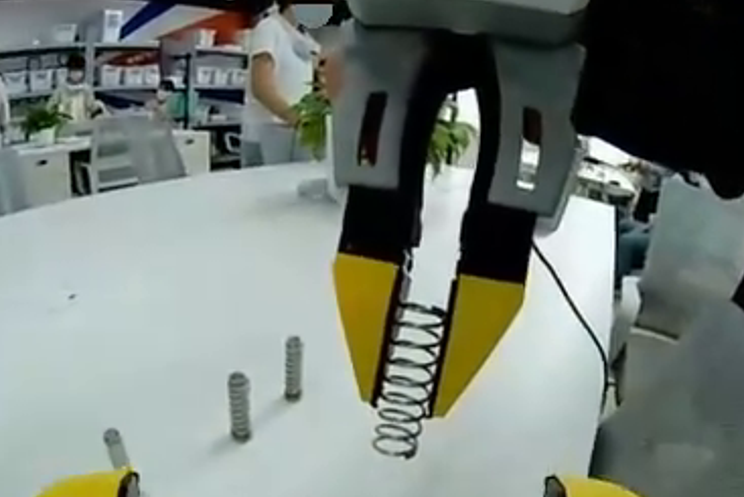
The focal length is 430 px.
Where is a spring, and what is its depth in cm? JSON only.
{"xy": [404, 400], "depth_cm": 13.1}
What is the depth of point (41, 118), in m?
2.570
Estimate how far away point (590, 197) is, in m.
2.722
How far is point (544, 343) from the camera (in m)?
0.481
